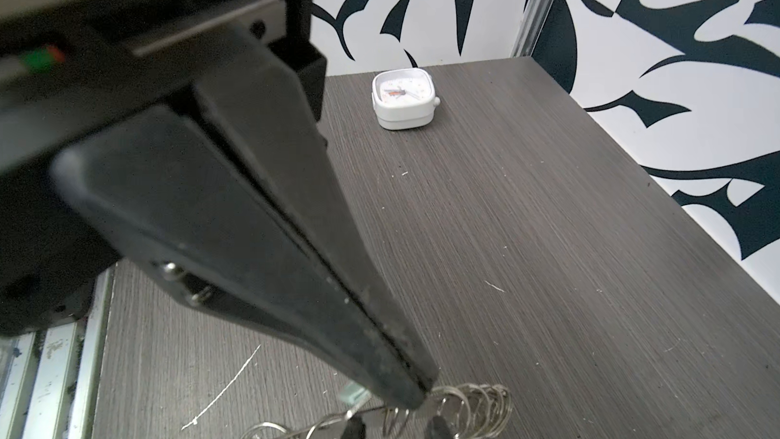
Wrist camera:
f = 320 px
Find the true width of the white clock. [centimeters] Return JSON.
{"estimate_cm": 9.2}
